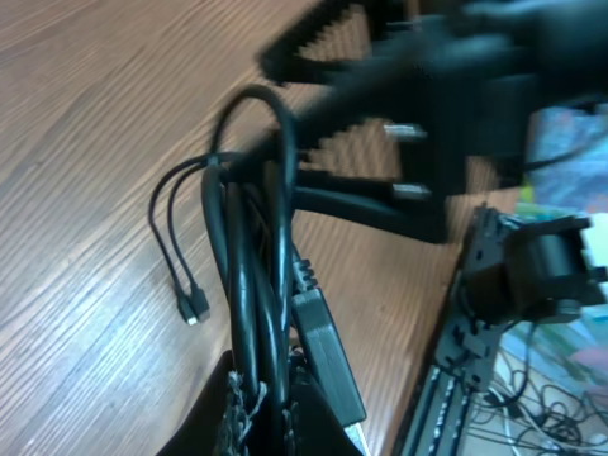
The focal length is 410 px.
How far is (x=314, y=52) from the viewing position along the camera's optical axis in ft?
0.700

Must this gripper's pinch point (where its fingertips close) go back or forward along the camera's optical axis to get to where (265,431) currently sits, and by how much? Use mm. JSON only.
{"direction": "back", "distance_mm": 18}

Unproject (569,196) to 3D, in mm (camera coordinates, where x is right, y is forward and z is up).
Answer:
(617, 1005, 73)

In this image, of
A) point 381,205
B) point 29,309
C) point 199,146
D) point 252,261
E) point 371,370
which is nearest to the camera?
point 252,261

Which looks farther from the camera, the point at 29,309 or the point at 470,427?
the point at 470,427

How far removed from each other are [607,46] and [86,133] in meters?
0.447

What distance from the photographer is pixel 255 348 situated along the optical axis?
8.2 centimetres

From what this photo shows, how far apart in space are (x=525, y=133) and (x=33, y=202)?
0.416 metres

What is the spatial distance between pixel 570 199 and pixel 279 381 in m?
1.124

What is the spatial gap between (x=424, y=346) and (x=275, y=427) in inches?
17.01

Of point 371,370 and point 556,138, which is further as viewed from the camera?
point 556,138

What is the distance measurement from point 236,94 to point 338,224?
21.1 cm

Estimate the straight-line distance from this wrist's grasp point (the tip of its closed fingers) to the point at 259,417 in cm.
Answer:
1.8

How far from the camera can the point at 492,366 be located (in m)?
0.467

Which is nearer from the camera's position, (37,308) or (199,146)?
(37,308)

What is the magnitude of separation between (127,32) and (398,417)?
55.5cm

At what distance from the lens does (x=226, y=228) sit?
9.4 cm

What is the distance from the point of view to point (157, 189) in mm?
433

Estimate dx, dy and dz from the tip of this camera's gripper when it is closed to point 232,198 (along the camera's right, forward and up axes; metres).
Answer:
(-0.009, 0.003, 0.041)

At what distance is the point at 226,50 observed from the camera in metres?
0.555

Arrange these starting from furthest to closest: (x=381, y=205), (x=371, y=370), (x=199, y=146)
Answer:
(x=199, y=146) > (x=371, y=370) > (x=381, y=205)

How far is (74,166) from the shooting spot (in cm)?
41.1

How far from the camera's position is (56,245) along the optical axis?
37.3 centimetres

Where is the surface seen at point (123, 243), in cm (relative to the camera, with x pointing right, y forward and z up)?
(-18.0, 39.7, -1.6)

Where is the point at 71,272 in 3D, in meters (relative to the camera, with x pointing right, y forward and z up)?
(-0.218, 0.368, -0.042)

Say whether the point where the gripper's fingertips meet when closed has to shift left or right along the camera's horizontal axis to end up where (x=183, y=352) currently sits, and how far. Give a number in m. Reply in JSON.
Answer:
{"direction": "left", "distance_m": 0.105}

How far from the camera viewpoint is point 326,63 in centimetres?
21.7
